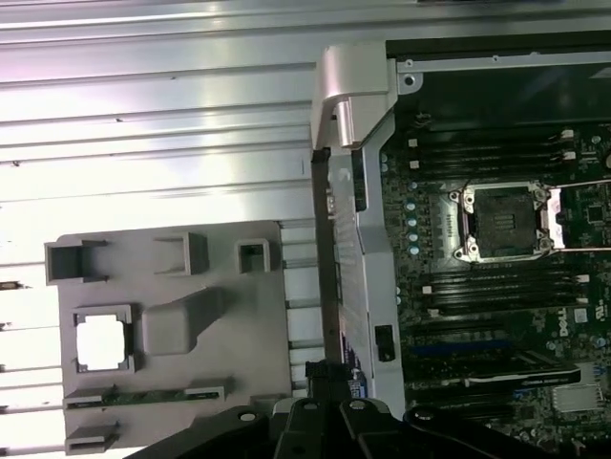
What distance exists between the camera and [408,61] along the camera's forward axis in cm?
21.3

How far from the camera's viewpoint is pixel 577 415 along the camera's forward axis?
35.6 centimetres

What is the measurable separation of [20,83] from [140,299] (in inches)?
9.79

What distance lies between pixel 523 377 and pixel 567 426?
13.1 centimetres

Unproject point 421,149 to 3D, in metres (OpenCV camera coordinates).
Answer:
(0.111, -0.081, 0.360)

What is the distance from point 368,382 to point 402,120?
224 millimetres

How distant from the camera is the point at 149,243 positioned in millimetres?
365

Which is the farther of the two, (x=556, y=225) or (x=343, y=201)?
(x=556, y=225)

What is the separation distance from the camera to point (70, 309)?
36.0 centimetres

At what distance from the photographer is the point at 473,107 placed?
310 millimetres

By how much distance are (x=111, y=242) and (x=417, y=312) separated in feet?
0.991

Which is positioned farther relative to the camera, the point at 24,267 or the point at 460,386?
the point at 24,267

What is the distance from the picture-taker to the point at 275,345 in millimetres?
365

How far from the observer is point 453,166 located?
0.362 meters

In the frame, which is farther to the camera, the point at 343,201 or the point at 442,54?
the point at 343,201

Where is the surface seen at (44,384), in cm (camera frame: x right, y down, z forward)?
(-25.5, 14.7, 36.4)

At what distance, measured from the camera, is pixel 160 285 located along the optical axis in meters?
0.363

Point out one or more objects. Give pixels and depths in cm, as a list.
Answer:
- motherboard socket (501, 223): 36.0 cm
